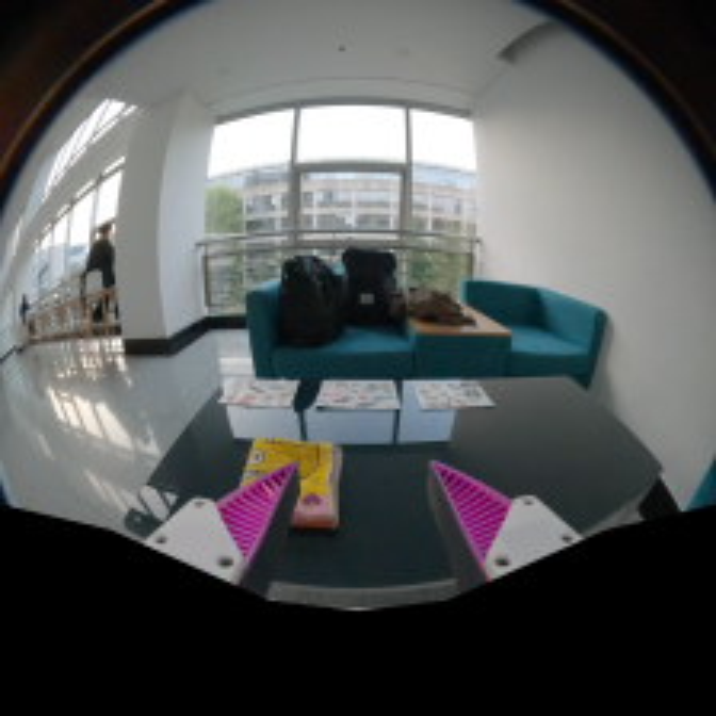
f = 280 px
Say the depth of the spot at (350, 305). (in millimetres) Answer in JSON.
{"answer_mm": 1491}
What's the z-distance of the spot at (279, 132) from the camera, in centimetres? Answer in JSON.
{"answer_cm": 236.2}
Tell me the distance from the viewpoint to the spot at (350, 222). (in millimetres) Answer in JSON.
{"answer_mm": 2834}
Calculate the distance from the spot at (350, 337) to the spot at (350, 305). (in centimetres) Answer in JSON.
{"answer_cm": 26.3}
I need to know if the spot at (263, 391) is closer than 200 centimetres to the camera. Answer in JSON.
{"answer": true}
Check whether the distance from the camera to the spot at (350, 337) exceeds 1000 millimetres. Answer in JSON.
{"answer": true}
